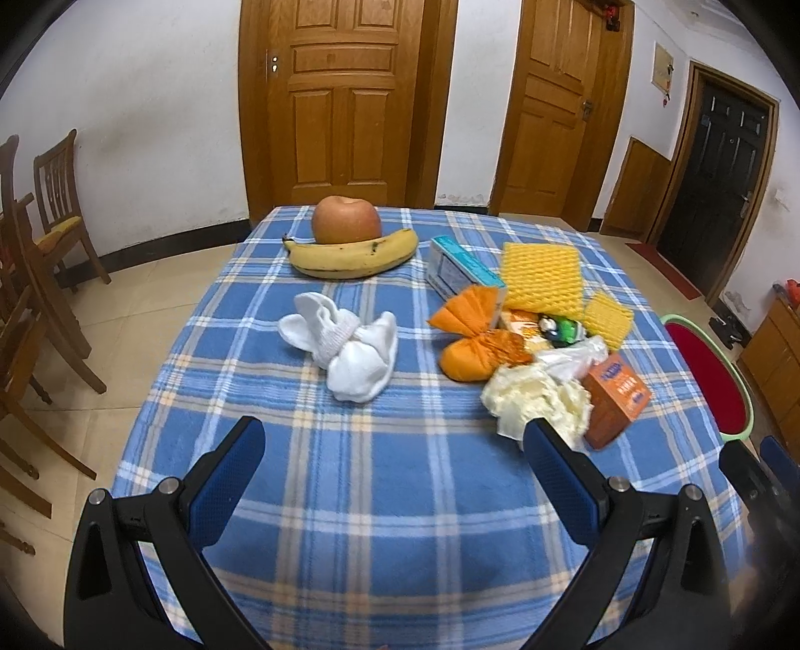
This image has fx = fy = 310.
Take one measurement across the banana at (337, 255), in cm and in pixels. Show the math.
Physical span ≈ 13.1 cm
Endpoints: (289, 259), (415, 251)
Span in the image = √((415 - 289)² + (259 - 251)²) = 126 px
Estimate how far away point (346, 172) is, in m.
1.57
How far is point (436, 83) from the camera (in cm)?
111.3
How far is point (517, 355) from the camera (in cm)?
20.7
